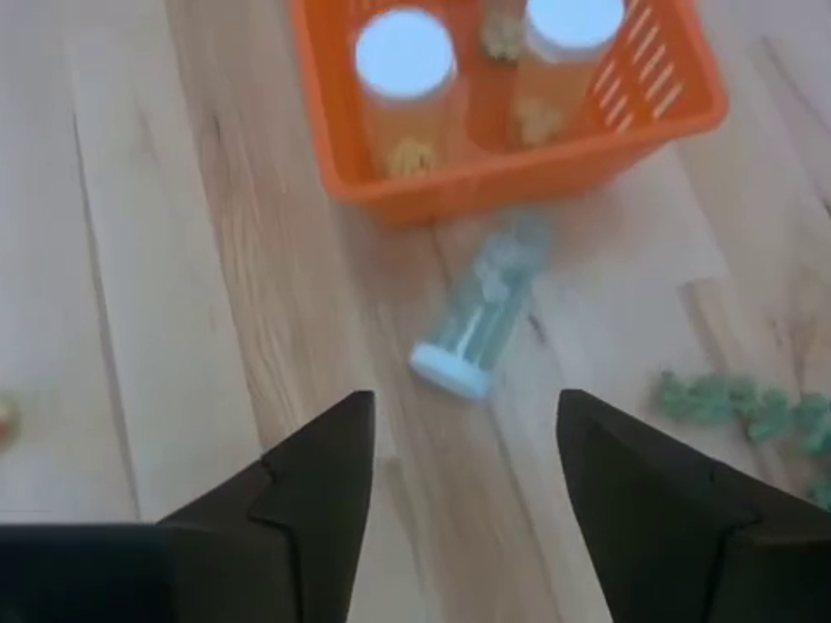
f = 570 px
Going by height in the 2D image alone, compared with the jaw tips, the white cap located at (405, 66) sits higher.
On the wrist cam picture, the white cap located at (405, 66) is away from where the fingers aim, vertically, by 65 millimetres up.
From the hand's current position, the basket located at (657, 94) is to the right.
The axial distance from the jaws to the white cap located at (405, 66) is 67 millimetres.
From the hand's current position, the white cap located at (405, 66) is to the left.
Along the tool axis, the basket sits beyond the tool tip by 92 millimetres.
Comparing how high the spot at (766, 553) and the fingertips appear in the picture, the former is lower.
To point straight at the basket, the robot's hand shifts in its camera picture up.
